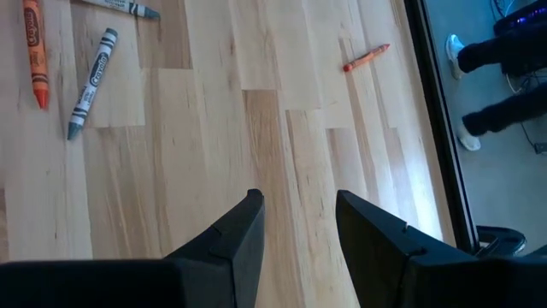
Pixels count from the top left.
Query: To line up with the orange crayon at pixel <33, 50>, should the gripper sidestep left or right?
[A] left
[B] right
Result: [A] left
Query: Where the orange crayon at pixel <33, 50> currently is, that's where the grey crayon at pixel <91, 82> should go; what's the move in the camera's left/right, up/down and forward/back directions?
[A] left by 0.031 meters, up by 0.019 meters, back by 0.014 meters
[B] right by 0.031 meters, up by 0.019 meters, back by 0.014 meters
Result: [A] left by 0.031 meters, up by 0.019 meters, back by 0.014 meters
